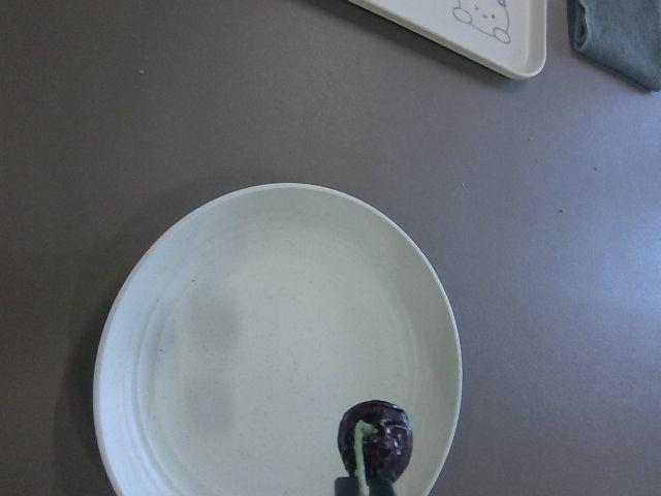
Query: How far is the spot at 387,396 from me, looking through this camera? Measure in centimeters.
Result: about 29.2 centimeters
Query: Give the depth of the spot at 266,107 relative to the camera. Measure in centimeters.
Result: about 29.5 centimeters
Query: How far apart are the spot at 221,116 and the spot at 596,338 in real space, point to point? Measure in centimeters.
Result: about 33.1 centimeters
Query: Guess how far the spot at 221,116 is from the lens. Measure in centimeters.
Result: about 28.1 centimeters
